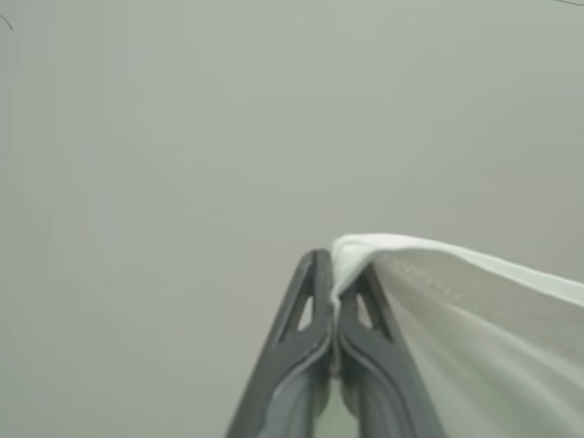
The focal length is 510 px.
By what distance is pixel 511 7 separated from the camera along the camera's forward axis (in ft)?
2.159

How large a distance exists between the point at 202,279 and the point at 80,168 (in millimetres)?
198

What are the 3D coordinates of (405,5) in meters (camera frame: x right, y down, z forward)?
(0.147, -0.276, 0.647)

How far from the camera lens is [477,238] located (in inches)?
25.64

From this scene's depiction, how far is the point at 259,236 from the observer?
0.632 meters

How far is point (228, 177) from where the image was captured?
0.630 metres

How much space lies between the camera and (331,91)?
0.639 metres

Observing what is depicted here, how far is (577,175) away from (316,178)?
0.357 meters

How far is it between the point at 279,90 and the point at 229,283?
0.820 ft

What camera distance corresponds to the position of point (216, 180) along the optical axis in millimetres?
629

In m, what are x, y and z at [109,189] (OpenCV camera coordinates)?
(-0.219, -0.037, 0.621)

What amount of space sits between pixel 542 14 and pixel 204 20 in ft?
1.462

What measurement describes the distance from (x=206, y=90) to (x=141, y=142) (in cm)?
10.2

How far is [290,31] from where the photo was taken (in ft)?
2.084

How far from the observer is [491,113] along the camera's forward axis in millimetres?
656

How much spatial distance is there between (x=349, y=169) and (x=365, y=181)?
25 mm

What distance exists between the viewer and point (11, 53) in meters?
0.612

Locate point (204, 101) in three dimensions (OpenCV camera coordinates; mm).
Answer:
(-106, -145, 627)
